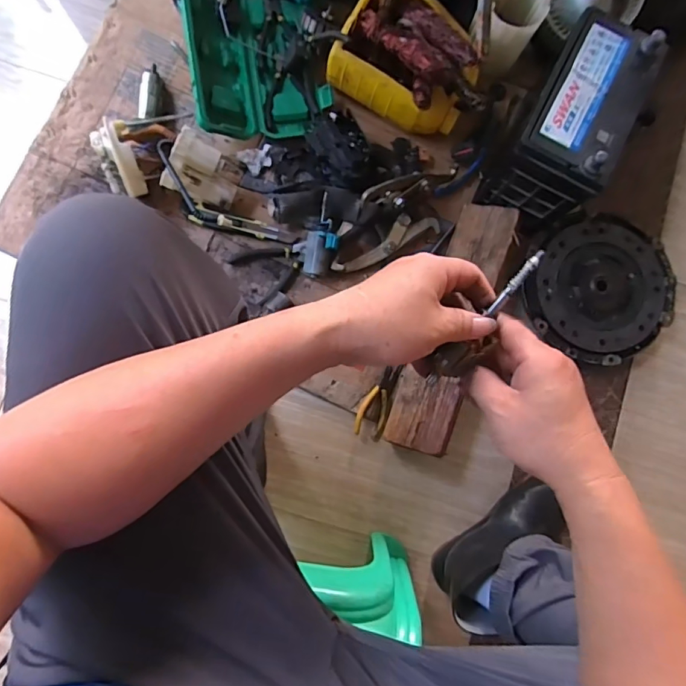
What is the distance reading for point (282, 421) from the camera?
0.735 meters

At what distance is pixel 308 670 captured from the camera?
339 millimetres

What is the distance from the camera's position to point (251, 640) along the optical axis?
328 mm

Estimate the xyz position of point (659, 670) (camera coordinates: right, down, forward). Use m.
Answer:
(0.172, 0.178, 0.255)

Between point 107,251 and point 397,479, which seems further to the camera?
point 397,479

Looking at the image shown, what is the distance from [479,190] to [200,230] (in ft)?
1.558

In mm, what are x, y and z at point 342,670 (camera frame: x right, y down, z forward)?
(0, 252, 358)

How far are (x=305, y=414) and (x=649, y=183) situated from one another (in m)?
0.749

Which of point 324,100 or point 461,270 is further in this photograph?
point 324,100

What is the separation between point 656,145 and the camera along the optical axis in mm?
859

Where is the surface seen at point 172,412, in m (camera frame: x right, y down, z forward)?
(-0.098, 0.040, 0.266)

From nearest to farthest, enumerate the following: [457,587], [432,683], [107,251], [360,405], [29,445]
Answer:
[29,445] → [107,251] → [432,683] → [457,587] → [360,405]

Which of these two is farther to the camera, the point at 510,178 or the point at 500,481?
the point at 500,481

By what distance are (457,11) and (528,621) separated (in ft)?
2.930

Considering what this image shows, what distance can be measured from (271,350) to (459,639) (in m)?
0.654

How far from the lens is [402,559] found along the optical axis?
0.711m

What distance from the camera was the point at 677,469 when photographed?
0.797 metres

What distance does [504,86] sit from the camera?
833mm

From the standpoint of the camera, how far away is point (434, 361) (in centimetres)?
35.5

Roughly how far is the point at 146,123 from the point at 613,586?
0.794 meters

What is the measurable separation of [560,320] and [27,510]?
736 millimetres

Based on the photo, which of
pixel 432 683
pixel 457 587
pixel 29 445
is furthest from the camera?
pixel 457 587

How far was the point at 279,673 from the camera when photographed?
32.5 cm
